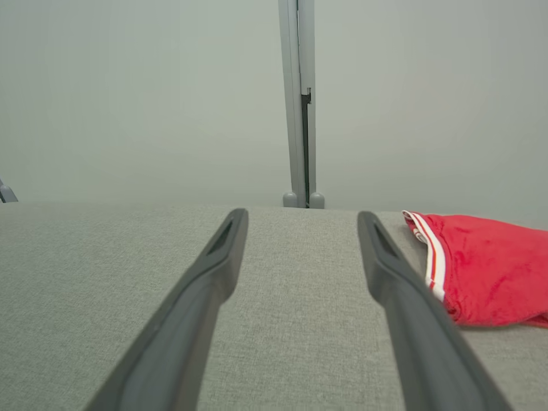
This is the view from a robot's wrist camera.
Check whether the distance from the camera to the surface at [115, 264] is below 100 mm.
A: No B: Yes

A: No

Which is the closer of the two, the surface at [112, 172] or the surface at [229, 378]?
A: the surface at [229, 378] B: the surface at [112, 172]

A: the surface at [229, 378]

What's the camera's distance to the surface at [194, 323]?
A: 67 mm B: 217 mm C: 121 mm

A: 67 mm

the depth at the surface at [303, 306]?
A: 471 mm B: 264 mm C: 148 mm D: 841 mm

B: 264 mm

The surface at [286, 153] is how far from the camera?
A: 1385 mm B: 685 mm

B: 685 mm

